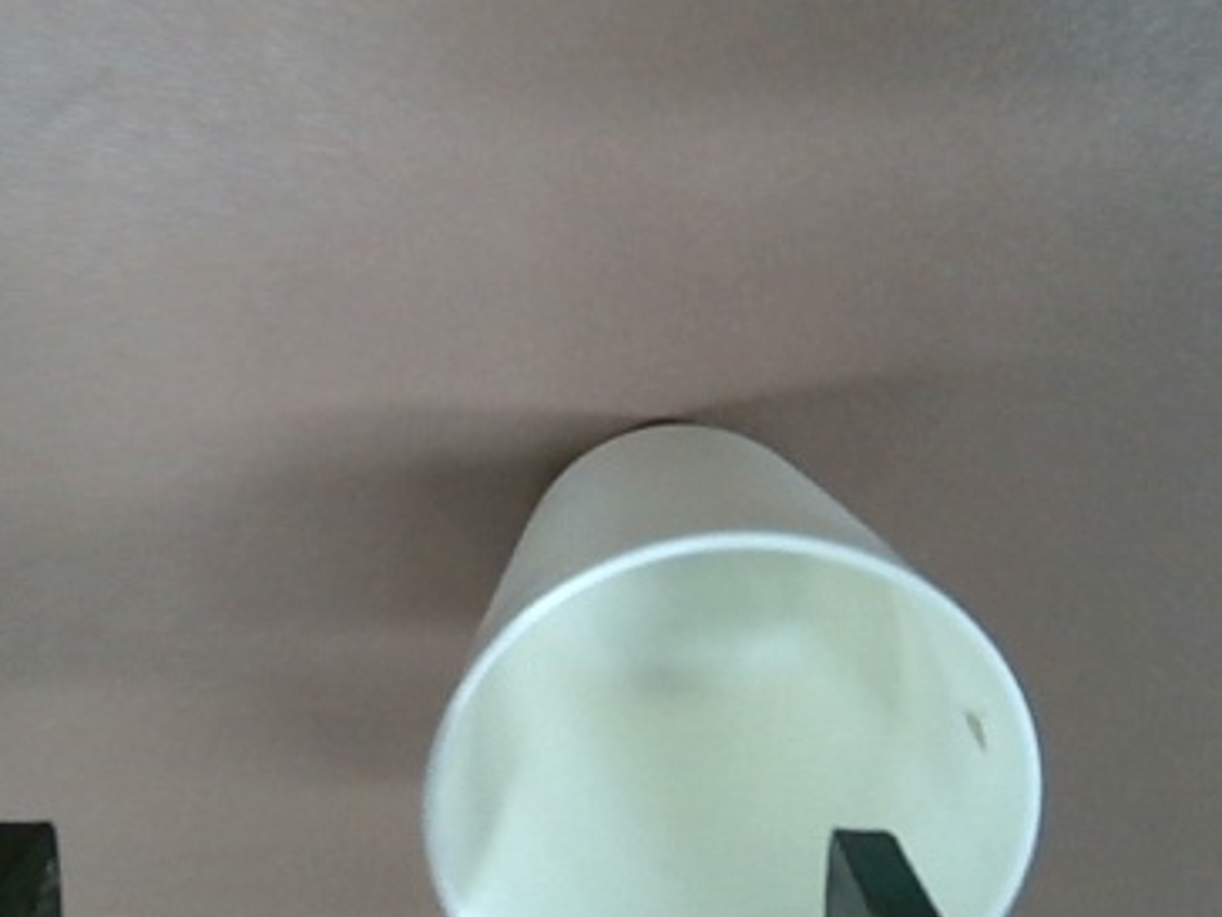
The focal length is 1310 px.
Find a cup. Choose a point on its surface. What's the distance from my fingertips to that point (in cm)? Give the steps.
Where the fingertips would meet: at (442, 900), depth ≈ 16.4 cm
Cup: at (720, 680), depth ≈ 24.2 cm
Ahead = object depth − fingertip depth = 24.2 − 16.4 = 7.8 cm
Right of the fingertips ≈ 4.7 cm
Down from the fingertips ≈ -1.2 cm
Distance = √(ahead² + right² + down²) = √(7.8² + 4.7² + (-1.2)²) = 9.2 cm
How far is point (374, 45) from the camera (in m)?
0.22
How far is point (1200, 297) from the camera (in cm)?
22.8
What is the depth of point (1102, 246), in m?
0.23
